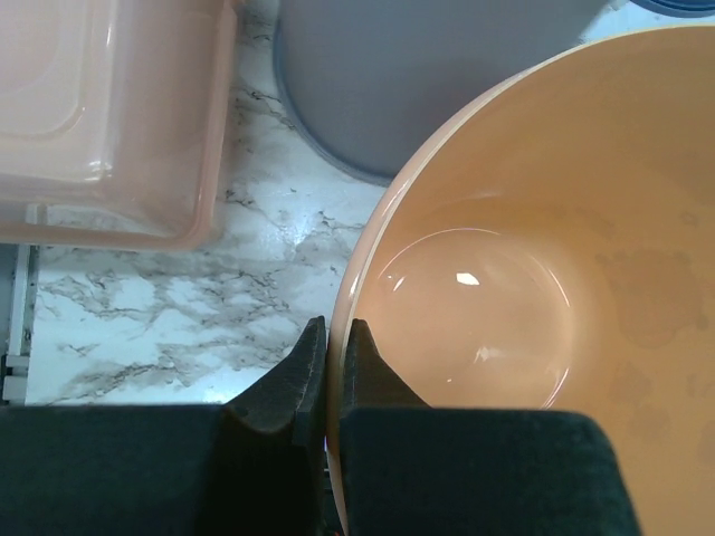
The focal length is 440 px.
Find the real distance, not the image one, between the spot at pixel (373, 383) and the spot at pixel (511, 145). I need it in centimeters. 12.9 centimetres.
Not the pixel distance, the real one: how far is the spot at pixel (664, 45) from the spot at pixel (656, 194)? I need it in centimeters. 8.8 centimetres.
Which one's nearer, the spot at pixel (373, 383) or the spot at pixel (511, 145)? The spot at pixel (373, 383).
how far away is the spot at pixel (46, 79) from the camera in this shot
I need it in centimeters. 18.7 centimetres.
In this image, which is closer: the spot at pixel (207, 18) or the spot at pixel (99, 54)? The spot at pixel (99, 54).
